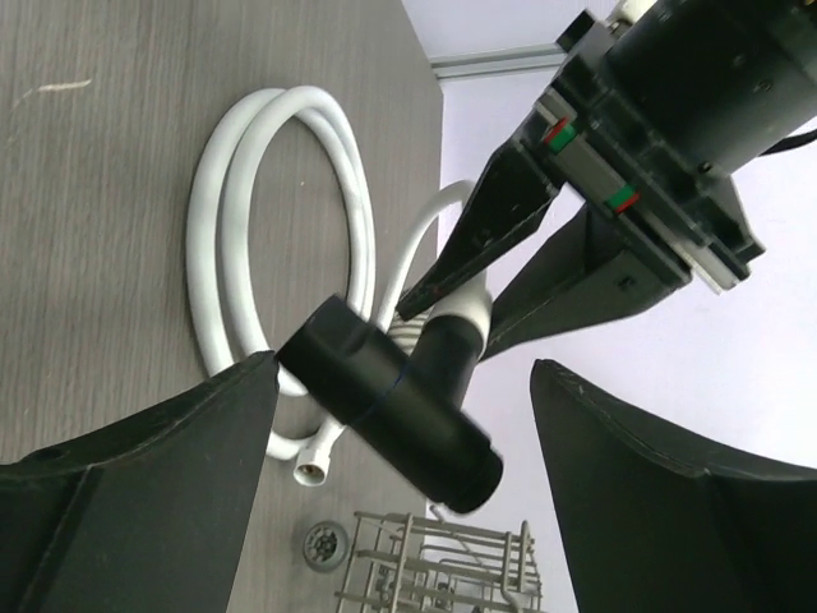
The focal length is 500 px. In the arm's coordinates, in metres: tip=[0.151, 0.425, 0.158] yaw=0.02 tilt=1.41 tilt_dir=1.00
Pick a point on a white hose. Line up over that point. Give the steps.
White hose: pixel (239, 141)
Going straight down, the gripper lands at: (48, 359)
Gap right in the picture ≈ 0.085 m
Gap up in the picture ≈ 0.120 m
Picture right, in the arm's axes = (cos(yaw), sin(yaw)) = (cos(0.02), sin(0.02)) = (1.000, 0.020)
Picture up, in the arm's axes = (-sin(yaw), cos(yaw)) = (-0.020, 1.000)
Move = gap right × picture right + gap up × picture up = 0.085 × (1.000, 0.020) + 0.120 × (-0.020, 1.000) = (0.083, 0.122) m
Target = tip + move = (0.151, 0.425) + (0.083, 0.122) = (0.234, 0.547) m
Distance to move = √(0.083² + 0.122²) = 0.148 m
Already lined up (within 0.02 m)? 0.148 ≥ 0.02, so no
